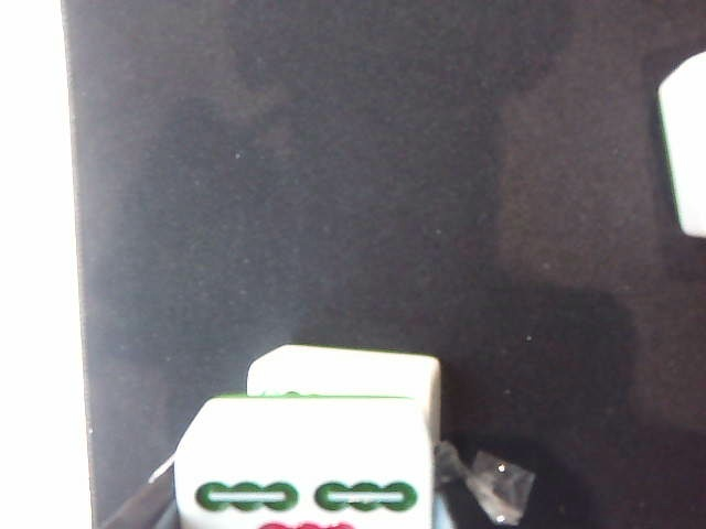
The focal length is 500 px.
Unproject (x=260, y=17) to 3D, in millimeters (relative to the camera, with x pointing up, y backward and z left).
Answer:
(67, -135, 27)

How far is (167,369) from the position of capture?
0.153 m

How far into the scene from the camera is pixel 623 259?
0.368 feet

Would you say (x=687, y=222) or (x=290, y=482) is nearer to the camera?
(x=290, y=482)

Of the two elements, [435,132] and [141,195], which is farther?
[141,195]

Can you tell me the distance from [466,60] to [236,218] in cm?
7.3

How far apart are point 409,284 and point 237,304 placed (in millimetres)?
51

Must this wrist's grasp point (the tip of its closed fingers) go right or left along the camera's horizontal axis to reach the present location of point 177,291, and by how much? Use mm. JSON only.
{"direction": "left", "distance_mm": 46}

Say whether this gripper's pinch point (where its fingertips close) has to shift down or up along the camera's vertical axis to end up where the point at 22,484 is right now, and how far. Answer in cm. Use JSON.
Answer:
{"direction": "down", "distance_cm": 4.1}

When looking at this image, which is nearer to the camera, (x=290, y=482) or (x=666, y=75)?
(x=290, y=482)

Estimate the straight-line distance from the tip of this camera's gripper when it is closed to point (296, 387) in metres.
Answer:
0.023

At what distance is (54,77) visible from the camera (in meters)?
0.161

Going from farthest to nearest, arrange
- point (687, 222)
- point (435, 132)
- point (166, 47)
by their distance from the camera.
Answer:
point (166, 47) > point (435, 132) > point (687, 222)

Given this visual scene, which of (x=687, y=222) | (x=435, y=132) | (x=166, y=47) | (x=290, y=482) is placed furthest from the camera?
(x=166, y=47)

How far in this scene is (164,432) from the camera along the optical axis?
155 millimetres

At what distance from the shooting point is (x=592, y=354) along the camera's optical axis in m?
0.116

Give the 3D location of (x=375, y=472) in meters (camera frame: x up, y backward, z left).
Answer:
(-0.033, -0.080, -0.002)

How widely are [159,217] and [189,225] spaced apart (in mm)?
11

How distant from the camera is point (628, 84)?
109 millimetres

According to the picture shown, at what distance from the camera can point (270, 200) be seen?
138 millimetres

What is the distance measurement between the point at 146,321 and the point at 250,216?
4.9 centimetres

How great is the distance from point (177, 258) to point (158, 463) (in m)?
0.065

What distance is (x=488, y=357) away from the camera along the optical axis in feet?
0.403

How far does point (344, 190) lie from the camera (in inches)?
5.15

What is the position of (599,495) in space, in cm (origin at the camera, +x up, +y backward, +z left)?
(-5.4, -11.8, -5.5)

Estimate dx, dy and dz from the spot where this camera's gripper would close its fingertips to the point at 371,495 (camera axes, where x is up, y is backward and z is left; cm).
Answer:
(0.2, 1.6, -1.1)

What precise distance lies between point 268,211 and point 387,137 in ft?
0.126
